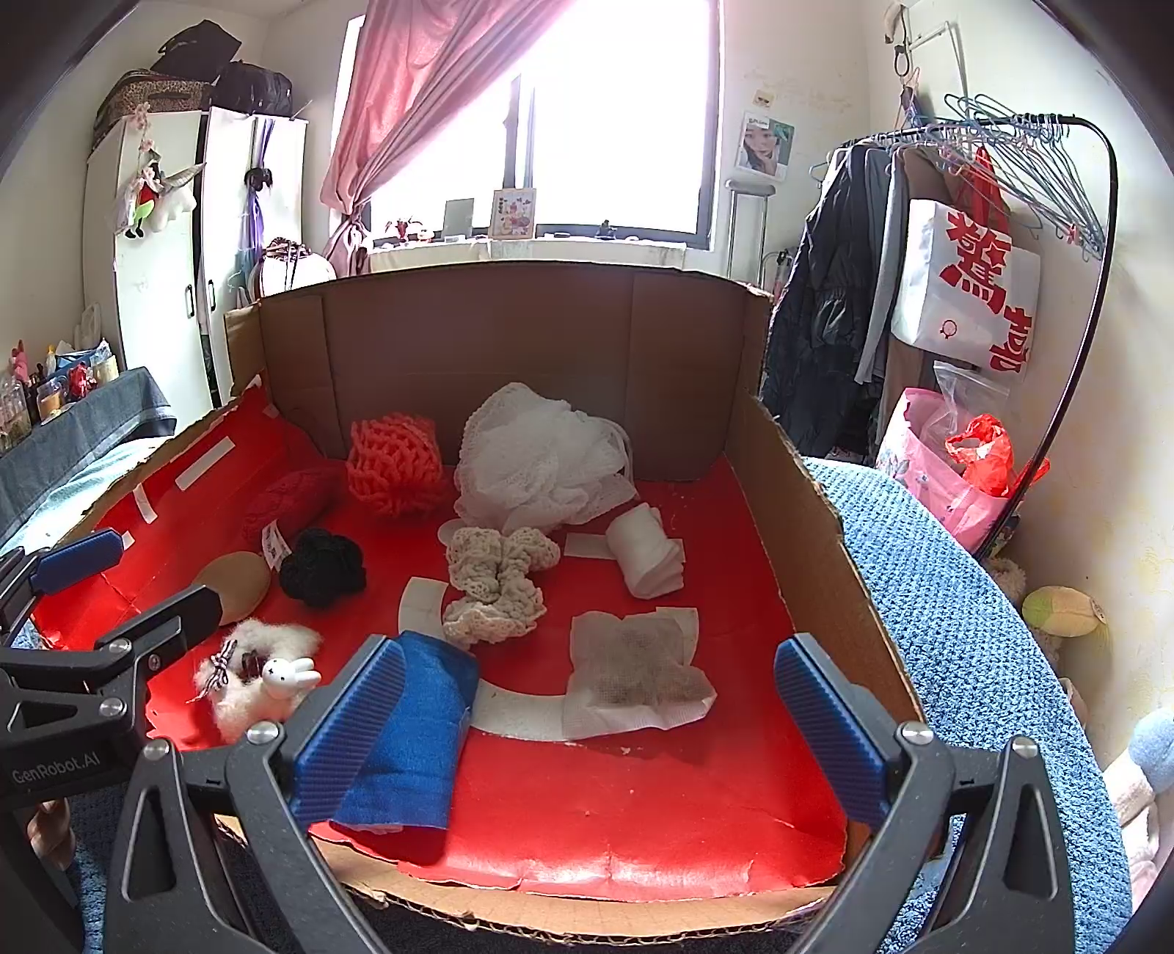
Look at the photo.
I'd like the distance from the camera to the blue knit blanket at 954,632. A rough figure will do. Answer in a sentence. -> The camera is 183 millimetres from the blue knit blanket at 954,632.
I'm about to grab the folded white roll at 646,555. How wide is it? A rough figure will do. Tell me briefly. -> About 31 millimetres.
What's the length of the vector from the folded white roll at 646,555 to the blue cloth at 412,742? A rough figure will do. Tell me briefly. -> Straight line: 132 millimetres.
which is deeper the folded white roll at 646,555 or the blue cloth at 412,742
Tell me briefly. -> Farther: the folded white roll
